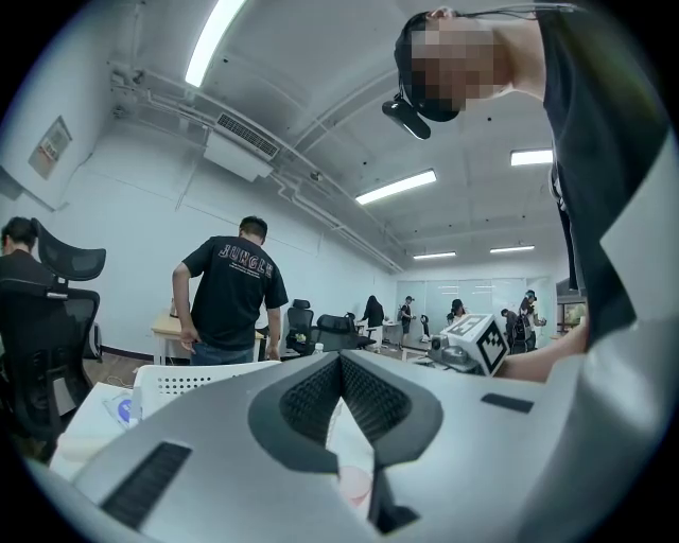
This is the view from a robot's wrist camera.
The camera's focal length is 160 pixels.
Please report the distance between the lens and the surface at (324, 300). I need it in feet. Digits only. 11.4
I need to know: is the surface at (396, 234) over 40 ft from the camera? no
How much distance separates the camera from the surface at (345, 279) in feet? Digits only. 13.2
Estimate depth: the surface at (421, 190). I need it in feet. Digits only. 9.9
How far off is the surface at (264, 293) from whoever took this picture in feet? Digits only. 2.9
